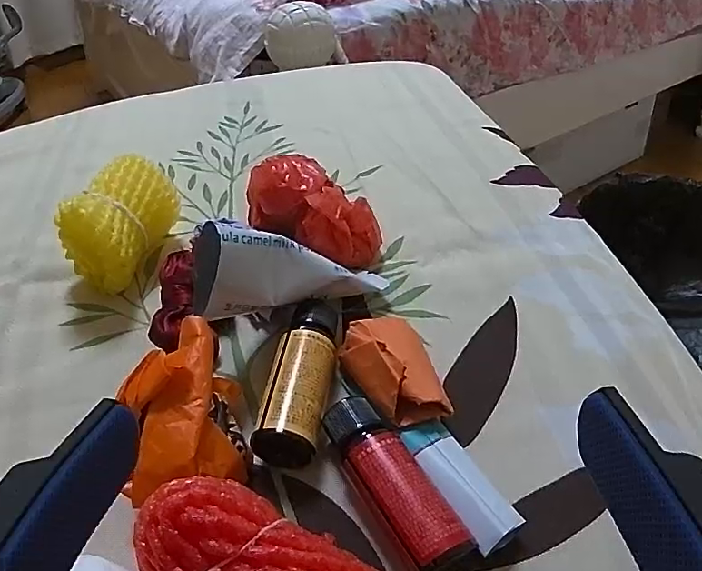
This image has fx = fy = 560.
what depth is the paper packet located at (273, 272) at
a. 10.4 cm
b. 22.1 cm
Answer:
b
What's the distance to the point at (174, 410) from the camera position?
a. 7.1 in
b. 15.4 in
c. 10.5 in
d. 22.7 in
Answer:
a
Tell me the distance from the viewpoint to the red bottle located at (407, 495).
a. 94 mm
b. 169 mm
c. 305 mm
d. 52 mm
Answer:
b
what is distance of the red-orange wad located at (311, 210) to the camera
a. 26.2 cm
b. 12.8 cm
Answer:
a
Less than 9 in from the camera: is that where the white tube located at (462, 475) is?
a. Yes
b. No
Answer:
a
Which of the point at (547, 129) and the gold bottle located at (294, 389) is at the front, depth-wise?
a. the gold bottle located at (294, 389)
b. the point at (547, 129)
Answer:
a
